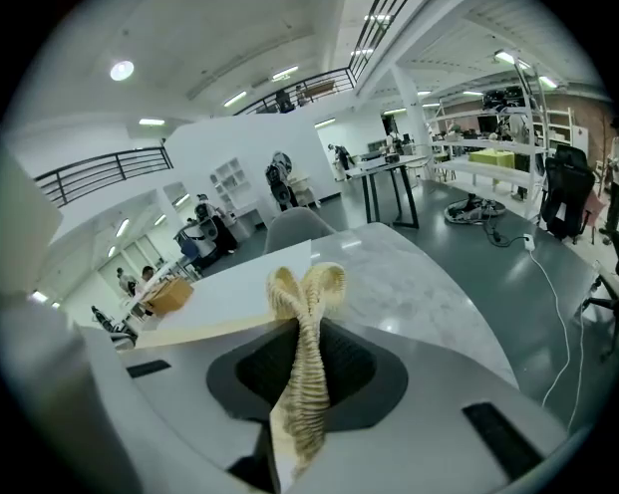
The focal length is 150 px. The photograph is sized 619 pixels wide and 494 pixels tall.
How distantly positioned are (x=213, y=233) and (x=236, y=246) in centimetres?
67.0

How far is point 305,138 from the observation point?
3012mm

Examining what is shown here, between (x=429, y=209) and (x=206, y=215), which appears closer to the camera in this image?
(x=429, y=209)

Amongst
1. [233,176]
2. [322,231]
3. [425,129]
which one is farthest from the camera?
[233,176]

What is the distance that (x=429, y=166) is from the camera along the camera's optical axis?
223.4 centimetres

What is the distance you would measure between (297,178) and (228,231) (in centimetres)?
207.7

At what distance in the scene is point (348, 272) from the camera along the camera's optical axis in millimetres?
322

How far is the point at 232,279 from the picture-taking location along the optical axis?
51.0 cm

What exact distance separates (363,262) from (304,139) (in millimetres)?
3691

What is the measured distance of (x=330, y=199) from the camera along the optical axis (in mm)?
3697

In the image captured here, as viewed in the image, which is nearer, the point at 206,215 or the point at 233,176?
the point at 206,215

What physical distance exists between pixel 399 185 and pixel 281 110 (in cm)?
452.1

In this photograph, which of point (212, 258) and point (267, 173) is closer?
point (267, 173)

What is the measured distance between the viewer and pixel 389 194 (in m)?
2.59

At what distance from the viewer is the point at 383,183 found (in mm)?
3274

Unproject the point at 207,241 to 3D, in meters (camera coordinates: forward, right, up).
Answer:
(3.162, -2.401, 0.127)

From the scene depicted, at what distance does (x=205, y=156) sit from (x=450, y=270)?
4.97 metres

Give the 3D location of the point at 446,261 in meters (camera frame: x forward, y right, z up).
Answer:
(0.988, 1.135, -0.122)

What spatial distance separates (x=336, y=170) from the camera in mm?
5145

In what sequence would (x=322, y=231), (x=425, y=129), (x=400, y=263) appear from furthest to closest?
(x=425, y=129)
(x=322, y=231)
(x=400, y=263)

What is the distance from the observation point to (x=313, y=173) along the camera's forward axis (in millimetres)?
3381

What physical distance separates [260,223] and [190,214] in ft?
12.79

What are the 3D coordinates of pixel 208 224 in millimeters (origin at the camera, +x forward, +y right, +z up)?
(2856, -2155, 478)
